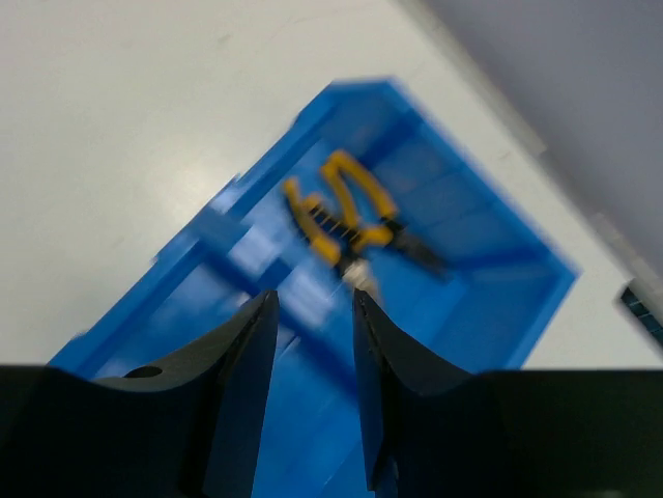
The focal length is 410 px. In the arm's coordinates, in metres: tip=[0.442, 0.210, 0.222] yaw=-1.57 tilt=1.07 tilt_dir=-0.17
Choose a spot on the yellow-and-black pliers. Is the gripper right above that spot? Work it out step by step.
Yellow-and-black pliers: at (347, 214)
Going straight down, the gripper lands at: (251, 310)
Gap right in the picture ≈ 0.078 m
Gap up in the picture ≈ 0.084 m
Picture right, in the arm's axes = (cos(yaw), sin(yaw)) = (cos(-1.57), sin(-1.57)) = (0.001, -1.000)
Picture up, in the arm's axes = (-sin(yaw), cos(yaw)) = (1.000, 0.001)
Move = gap right × picture right + gap up × picture up = 0.078 × (0.001, -1.000) + 0.084 × (1.000, 0.001) = (0.084, -0.078) m
Target = tip + move = (0.442, 0.210) + (0.084, -0.078) = (0.526, 0.132) m
Distance to move = √(0.084² + (-0.078)²) = 0.115 m
Lined up (within 0.02 m)? 0.115 ≥ 0.02, so no
